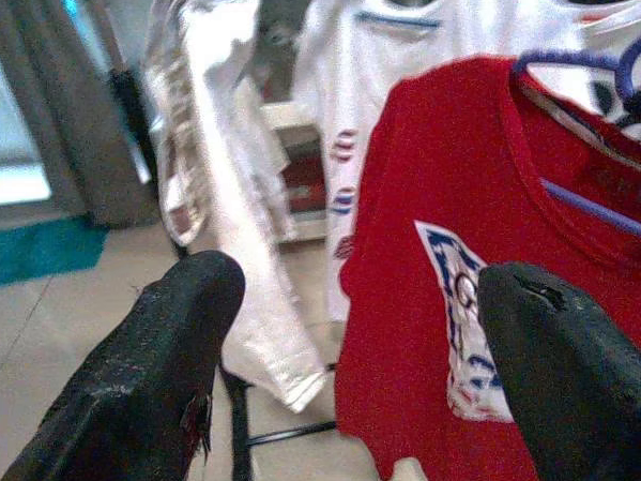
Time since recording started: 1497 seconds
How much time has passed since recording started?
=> 1497 seconds have passed since recording started.
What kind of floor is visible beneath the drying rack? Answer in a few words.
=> Light-coloured tiled floor
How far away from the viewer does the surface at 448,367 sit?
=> 41.8 cm
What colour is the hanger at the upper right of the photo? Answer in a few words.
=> Purple-blue
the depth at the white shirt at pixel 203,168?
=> 53.9 cm
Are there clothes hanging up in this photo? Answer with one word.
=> Yes
